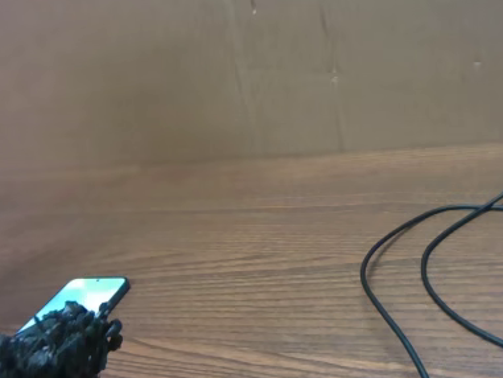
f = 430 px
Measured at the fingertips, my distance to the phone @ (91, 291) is 0.416 metres.
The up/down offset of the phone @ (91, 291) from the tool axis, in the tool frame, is 0.219 metres down.
